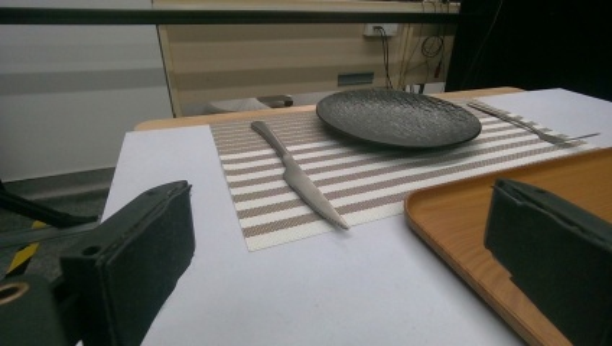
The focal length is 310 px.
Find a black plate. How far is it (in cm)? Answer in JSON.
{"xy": [387, 117], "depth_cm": 42.6}
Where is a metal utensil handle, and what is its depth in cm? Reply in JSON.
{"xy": [257, 126], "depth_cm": 39.7}
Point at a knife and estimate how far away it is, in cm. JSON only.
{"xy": [296, 178], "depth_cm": 29.4}
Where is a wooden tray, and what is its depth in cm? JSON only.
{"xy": [445, 208], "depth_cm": 26.0}
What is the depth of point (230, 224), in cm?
23.8
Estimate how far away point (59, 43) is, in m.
1.097
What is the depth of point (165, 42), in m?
1.226
